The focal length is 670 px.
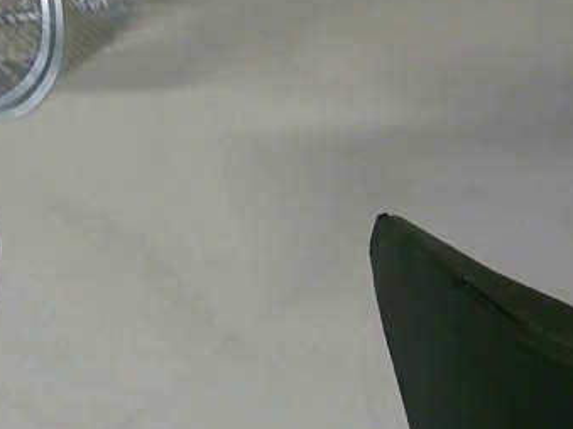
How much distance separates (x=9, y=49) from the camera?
0.761 feet

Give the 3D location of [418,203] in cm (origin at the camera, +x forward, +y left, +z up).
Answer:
(22.2, -4.2, 0.4)

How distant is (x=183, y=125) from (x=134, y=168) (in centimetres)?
2.6

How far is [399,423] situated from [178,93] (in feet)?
0.467

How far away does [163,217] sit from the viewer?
9.60 inches

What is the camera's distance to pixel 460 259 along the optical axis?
11.7 centimetres

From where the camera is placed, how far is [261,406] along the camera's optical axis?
26.5cm

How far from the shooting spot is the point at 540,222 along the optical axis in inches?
8.50

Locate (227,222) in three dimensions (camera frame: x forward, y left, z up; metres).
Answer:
(0.239, 0.022, -0.003)

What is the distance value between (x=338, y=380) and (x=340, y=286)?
0.038 m

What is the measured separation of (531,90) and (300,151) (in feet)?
0.237

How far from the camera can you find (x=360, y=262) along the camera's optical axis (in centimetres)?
23.4

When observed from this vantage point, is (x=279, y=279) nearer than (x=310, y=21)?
No

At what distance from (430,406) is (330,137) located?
0.117 meters

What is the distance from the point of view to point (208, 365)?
10.37 inches

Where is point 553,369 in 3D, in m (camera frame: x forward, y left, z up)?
(0.077, -0.028, -0.016)

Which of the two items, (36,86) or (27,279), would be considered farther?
(27,279)

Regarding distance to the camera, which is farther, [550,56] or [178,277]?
[178,277]

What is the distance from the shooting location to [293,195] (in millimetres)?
230

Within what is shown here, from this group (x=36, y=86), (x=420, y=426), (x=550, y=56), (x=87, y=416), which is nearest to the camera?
(x=420, y=426)

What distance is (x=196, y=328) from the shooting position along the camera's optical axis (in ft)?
0.846

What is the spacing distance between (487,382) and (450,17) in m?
0.133

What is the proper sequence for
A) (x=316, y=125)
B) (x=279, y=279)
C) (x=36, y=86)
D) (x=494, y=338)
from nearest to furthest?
(x=494, y=338) < (x=36, y=86) < (x=316, y=125) < (x=279, y=279)
